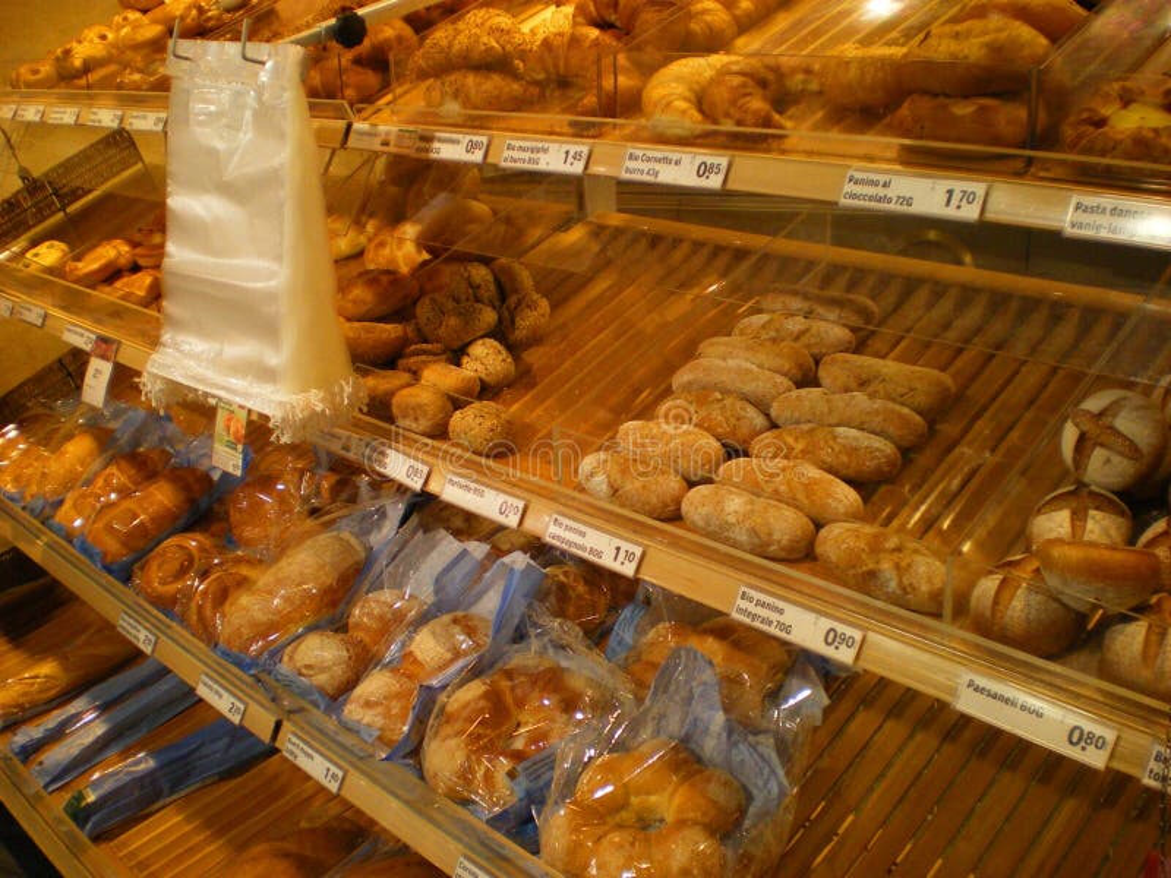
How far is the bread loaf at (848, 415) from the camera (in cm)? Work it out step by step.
Edges: (774, 400), (929, 430)
True span ~ 20.1 cm
Apparent span = sqrt((929 - 774)**2 + (430 - 400)**2) = 158 px
Focal length ~ 930 px
Distance = focal length * true span / apparent span = 930 * 20.1 / 158 = 118.3 cm
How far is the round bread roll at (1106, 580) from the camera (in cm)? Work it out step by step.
Edges: (1041, 572), (1162, 581)
True span ~ 10.3 cm
Apparent span = sqrt((1162 - 1041)**2 + (581 - 572)**2) = 121 px
Distance = focal length * true span / apparent span = 930 * 10.3 / 121 = 79.2 cm
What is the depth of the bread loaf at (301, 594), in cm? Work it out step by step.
Edges: (217, 635), (367, 549)
True span ~ 28.2 cm
Apparent span = sqrt((367 - 217)**2 + (635 - 549)**2) = 173 px
Distance = focal length * true span / apparent span = 930 * 28.2 / 173 = 151.6 cm
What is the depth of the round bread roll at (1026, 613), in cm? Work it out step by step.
Edges: (985, 574), (1059, 657)
True span ~ 9.9 cm
Apparent span = sqrt((1059 - 985)**2 + (657 - 574)**2) = 111 px
Distance = focal length * true span / apparent span = 930 * 9.9 / 111 = 82.9 cm
